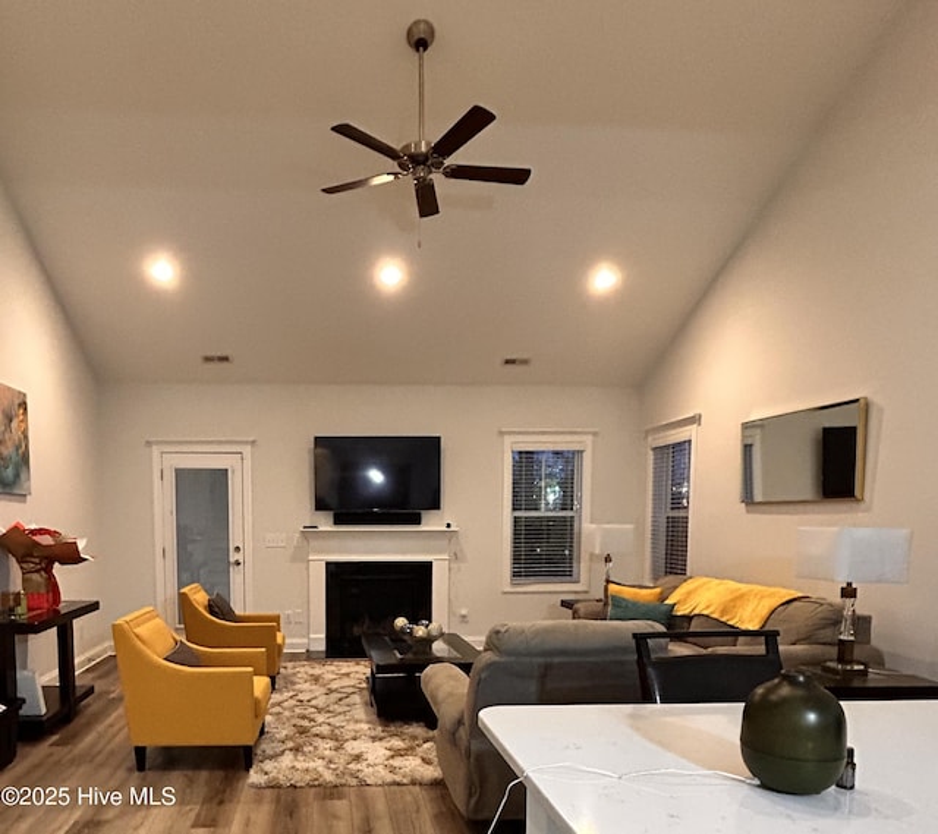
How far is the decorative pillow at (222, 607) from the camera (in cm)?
566.4
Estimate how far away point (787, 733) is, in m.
1.324
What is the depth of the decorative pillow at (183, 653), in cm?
405.9
